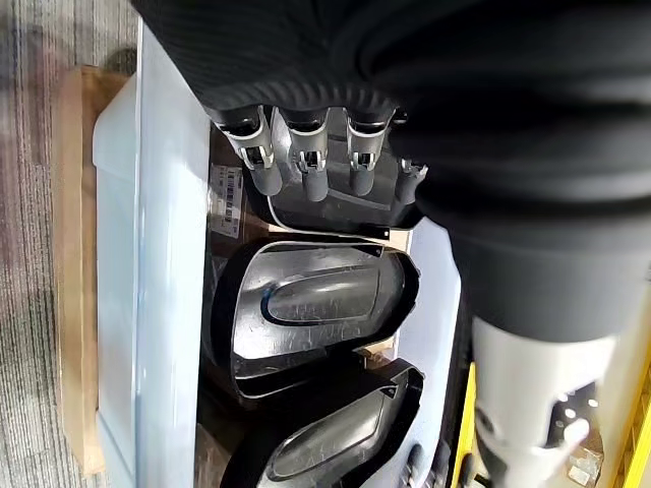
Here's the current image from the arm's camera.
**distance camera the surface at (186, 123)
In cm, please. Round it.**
13 cm

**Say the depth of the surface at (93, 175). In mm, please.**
360 mm

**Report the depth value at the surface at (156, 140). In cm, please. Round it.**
12 cm

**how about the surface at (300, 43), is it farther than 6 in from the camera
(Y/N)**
N

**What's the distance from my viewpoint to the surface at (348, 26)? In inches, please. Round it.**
2 in

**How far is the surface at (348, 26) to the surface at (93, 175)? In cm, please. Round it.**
41 cm

